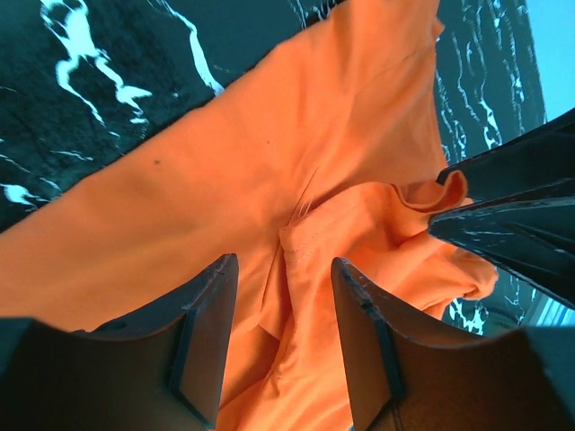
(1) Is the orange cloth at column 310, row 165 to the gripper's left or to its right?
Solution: right
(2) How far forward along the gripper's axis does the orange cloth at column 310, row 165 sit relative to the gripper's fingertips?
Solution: 6.3 cm
